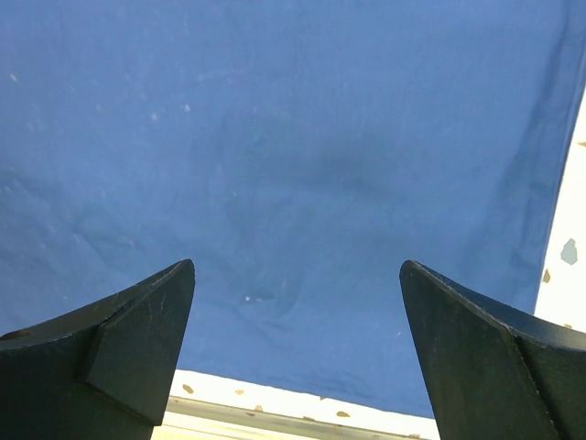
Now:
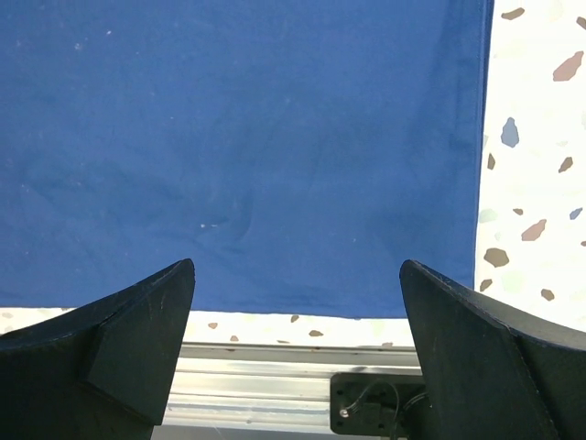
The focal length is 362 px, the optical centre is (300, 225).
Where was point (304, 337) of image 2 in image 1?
[330, 417]
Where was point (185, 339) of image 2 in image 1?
[209, 402]
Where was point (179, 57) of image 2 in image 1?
[252, 140]
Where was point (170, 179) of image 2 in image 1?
[223, 251]
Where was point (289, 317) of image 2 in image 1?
[320, 397]
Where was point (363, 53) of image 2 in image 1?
[436, 161]
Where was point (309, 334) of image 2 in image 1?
[337, 414]
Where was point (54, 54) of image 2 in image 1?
[130, 121]
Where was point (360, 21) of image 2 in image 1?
[437, 132]
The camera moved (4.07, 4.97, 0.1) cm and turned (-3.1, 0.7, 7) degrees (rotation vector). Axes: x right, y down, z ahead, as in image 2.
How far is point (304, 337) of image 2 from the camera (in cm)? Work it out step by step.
Match in image 1: (330, 417)
Lens distortion: small
Without the rotation = (330, 417) rotated by (3.1, -0.7, -7) degrees = (346, 388)
Disparity in y = 388 - 337 = 51 px
Pixels from centre = 388 - 225 = 163 px
Depth = (focal length * move down - pixels from centre * move ahead) / disparity = (362 * 4.97 - 163 * 0.1) / 51 = (1799.14 - 16.3) / 51 = 1782.84 / 51 = 35.0 cm
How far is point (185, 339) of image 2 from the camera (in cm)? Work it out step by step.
Match in image 1: (209, 402)
Lens distortion: small
Without the rotation = (209, 402) rotated by (3.1, -0.7, -7) degrees = (227, 389)
Disparity in y = 389 - 339 = 50 px
Pixels from centre = 389 - 225 = 164 px
Depth = (focal length * move down - pixels from centre * move ahead) / disparity = (362 * 4.97 - 164 * 0.1) / 50 = (1799.14 - 16.4) / 50 = 1782.74 / 50 = 35.7 cm
